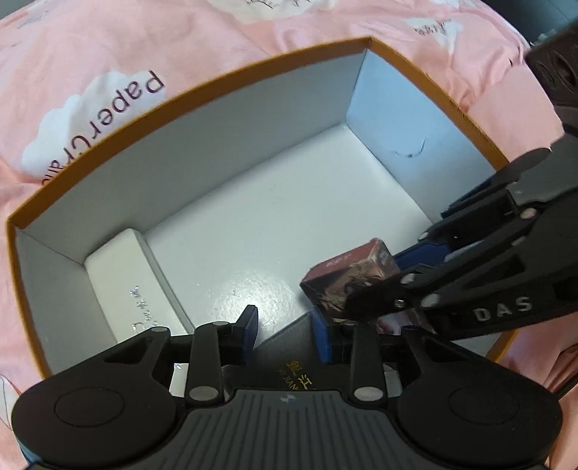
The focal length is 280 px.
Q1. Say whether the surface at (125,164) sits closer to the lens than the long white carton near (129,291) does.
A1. Yes

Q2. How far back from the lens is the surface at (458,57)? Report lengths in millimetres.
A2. About 282 millimetres

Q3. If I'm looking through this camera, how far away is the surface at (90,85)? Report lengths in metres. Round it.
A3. About 0.17 metres

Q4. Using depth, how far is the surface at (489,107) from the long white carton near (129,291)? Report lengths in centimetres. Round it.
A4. About 39 centimetres

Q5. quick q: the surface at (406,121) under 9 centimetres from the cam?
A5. No

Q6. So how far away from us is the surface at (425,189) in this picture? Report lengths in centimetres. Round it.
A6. About 23 centimetres

